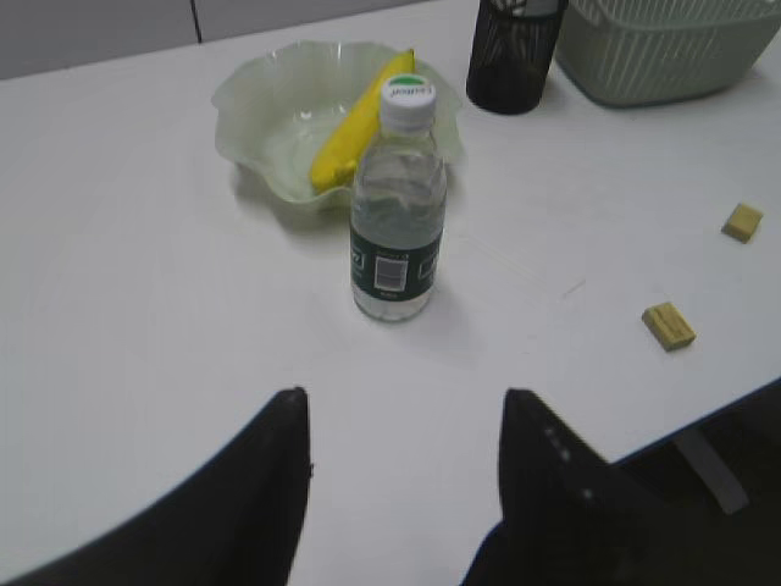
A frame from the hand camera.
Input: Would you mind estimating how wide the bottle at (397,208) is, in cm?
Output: It measures about 5.6 centimetres.
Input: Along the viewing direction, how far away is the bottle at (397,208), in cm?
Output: I'd say 34.6 centimetres.
